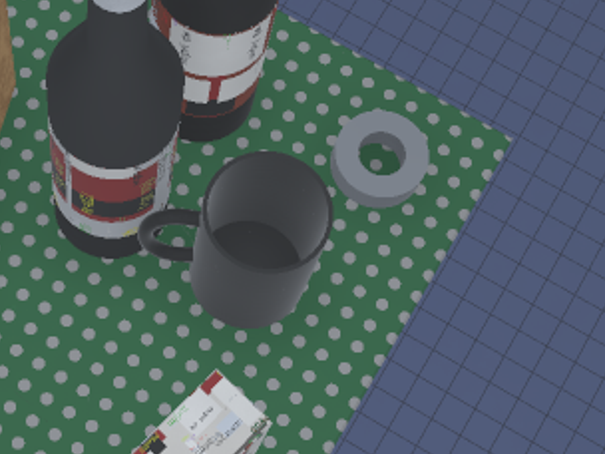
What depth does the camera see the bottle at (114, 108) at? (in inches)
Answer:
28.8
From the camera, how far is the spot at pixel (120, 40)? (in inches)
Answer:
27.2
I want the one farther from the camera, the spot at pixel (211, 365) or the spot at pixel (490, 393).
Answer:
spot at pixel (490, 393)
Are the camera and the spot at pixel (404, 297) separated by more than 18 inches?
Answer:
Yes
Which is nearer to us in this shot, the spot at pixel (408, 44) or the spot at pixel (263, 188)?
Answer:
spot at pixel (263, 188)
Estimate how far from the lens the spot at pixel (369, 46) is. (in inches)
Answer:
76.9
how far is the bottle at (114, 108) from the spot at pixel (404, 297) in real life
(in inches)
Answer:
11.3
